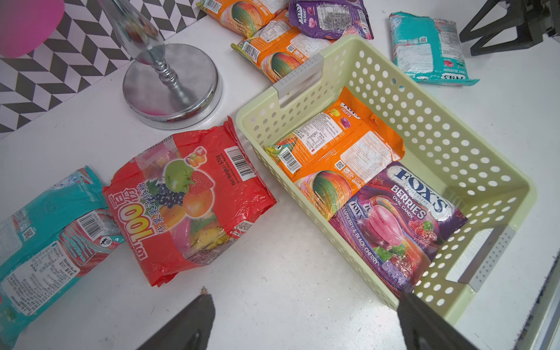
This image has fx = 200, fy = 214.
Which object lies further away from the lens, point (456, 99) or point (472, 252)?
Point (456, 99)

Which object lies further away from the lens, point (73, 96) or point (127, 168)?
Point (73, 96)

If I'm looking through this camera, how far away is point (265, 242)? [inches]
10.6 inches

